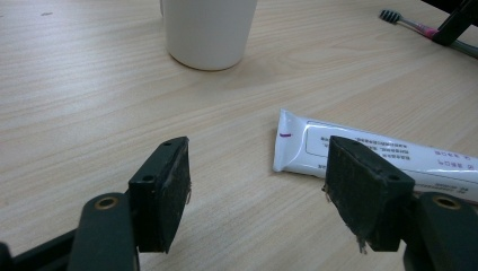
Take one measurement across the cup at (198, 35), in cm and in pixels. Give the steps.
True size: about 6.5 cm
Opposite edges: (166, 35), (248, 35)
Size in pixels = 248 - 166 = 82 px
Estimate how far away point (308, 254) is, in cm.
12.1
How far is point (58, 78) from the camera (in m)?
0.17
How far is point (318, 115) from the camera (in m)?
0.19
